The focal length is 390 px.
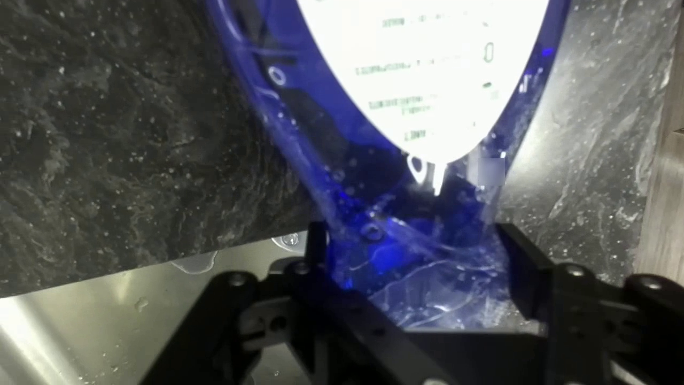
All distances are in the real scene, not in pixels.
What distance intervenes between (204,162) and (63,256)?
0.089 metres

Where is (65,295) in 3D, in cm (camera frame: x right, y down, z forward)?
(-14.5, 5.3, 20.6)

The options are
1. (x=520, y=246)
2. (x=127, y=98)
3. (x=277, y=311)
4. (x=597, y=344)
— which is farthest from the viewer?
(x=127, y=98)

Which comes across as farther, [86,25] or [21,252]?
[21,252]

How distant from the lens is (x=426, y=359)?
0.076 m

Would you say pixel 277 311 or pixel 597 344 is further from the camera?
pixel 277 311

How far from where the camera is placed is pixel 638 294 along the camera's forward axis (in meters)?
0.111

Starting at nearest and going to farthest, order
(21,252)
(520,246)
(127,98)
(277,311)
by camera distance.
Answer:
(277,311) < (520,246) < (127,98) < (21,252)

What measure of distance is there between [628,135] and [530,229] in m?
0.065

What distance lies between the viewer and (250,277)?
0.376 feet

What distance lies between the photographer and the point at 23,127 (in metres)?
0.165

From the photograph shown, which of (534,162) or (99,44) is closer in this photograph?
(99,44)

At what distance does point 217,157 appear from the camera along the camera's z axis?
0.585 ft

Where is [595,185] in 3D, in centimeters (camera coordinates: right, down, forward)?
(13.1, -0.5, 20.3)

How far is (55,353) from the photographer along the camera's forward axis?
0.224 m

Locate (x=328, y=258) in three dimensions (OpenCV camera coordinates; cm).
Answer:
(-0.5, 2.3, 14.0)

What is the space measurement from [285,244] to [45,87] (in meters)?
0.123

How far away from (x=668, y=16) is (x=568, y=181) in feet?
0.262

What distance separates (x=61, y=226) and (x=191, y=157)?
2.89 inches

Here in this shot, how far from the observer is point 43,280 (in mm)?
199

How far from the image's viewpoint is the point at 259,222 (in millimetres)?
195

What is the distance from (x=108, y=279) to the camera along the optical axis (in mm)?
204

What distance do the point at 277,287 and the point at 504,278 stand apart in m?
0.086
